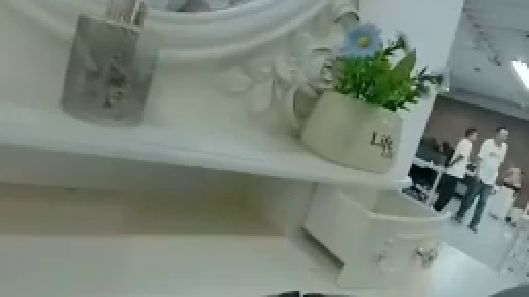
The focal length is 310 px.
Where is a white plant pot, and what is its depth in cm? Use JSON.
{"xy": [351, 134], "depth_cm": 34.4}
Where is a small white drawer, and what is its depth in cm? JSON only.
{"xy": [384, 234], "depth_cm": 26.6}
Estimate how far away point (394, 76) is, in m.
0.383
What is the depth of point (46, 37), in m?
0.210
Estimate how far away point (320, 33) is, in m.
0.397
